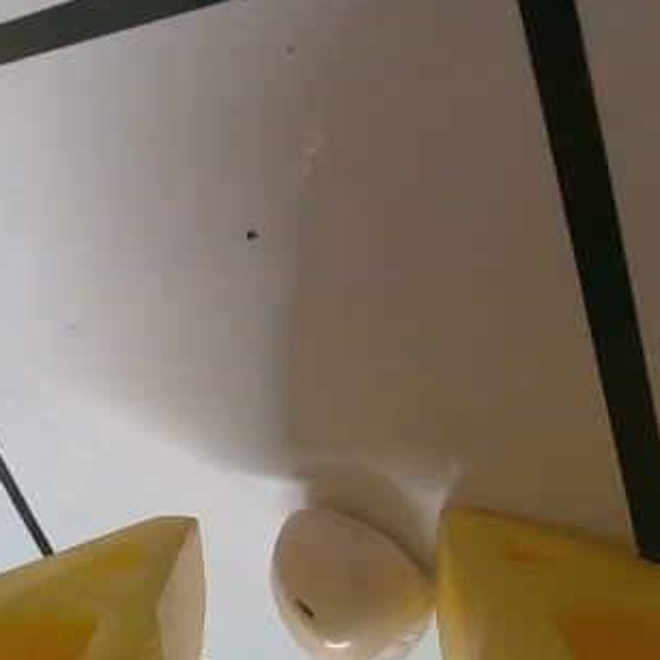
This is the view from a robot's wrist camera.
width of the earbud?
20 mm

